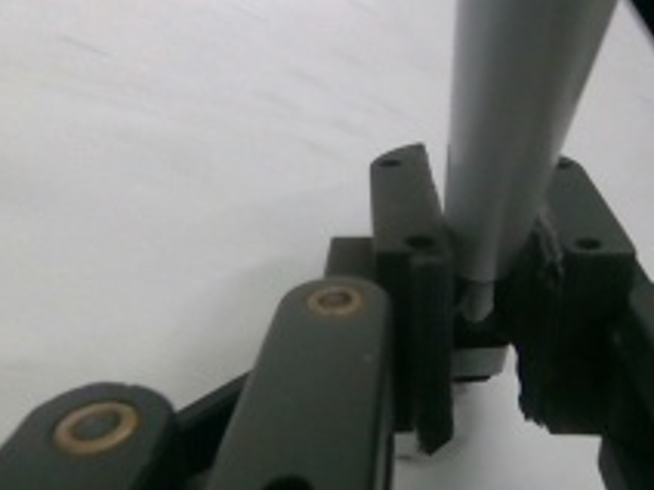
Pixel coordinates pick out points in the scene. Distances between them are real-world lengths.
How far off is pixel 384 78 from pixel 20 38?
0.069 m

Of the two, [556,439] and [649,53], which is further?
[649,53]

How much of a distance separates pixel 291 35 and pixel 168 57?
2.8 centimetres

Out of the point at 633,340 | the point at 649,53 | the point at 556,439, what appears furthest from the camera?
the point at 649,53

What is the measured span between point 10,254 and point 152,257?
0.018m

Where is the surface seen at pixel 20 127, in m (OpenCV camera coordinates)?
(-0.045, -0.017, 0.107)

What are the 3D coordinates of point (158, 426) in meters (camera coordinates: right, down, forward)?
(-0.015, 0.016, 0.062)

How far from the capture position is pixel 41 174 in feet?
0.345

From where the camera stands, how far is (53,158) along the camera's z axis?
107 mm

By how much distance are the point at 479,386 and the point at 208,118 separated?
69 mm

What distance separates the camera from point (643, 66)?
21.4 centimetres

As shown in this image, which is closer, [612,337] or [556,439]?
[612,337]

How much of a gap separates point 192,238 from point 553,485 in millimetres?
78

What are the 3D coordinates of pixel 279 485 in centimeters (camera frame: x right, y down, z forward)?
(-0.4, 2.0, 5.5)

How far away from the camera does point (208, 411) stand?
7.6 cm

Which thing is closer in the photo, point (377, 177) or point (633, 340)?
point (633, 340)

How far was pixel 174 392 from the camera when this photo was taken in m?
0.098

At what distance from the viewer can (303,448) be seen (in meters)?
0.058

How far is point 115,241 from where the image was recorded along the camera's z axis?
105mm

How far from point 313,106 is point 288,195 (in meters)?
0.023

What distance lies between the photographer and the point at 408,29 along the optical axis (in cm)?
15.9

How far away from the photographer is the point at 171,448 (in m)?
0.063

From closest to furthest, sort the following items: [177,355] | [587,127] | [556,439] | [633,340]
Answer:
[633,340] → [177,355] → [556,439] → [587,127]
